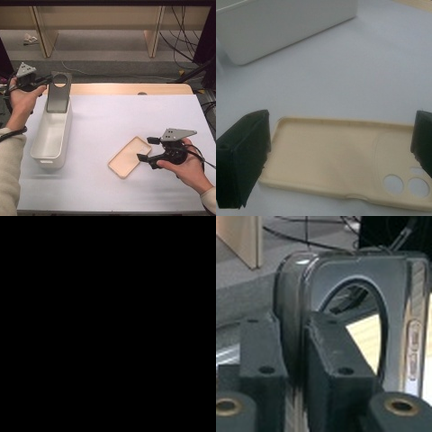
Question: For this image, determine the depth of the grey case at column 394, row 317. Give it in centimeters. Digits only.
Answer: 14.1

Question: Is the distance from the camera to the point at column 286, row 233 smaller than the distance from the camera to the point at column 423, row 301? Reply YES or NO.
Answer: NO

Question: Compare the depth of the point at column 308, row 288 and the point at column 323, row 403; which is closer to the camera?
Answer: point at column 323, row 403

Question: What is the distance between the grey case at column 394, row 317 and the point at column 317, row 235, measured point to point? Give it in centimeters. Digits only.
Answer: 196.8

Question: Along the viewing direction, how far away is the point at column 317, row 235? Give it in centimeters. Digits only.
Answer: 205.5

Question: At what distance from the camera does the point at column 326, row 218 appear? Give it in centimeters. Digits only.
Answer: 221.5

Question: Say whether the point at column 425, row 414 is located less than 10 centimeters from the camera that shot this. Reply YES or NO.
Answer: YES

